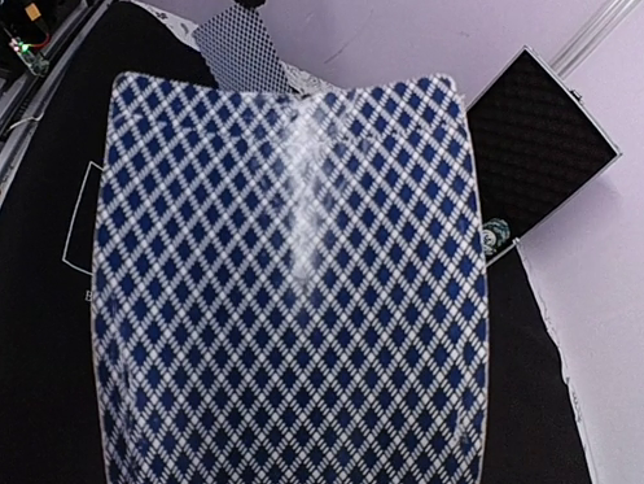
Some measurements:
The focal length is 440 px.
the point at (522,245) z distance from camera	72 cm.
farther target (the point at (93,105), the point at (572,187))	The point at (572,187).
deeper of the point at (332,203) and the point at (574,99)	The point at (574,99).
the point at (44,315) camera range	23 cm.
lens-to-point at (82,435) distance	22 cm.
the point at (82,435) / the point at (44,315) distance	8 cm.
